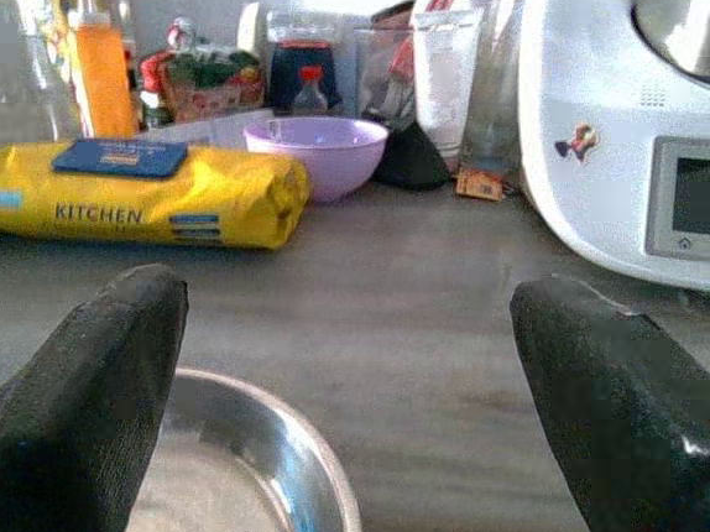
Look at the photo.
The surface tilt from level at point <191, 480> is 10°.
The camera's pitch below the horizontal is 27°.
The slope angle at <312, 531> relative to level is 54°.
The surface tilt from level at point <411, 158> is 58°.
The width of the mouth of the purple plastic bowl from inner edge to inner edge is 13.3 cm.
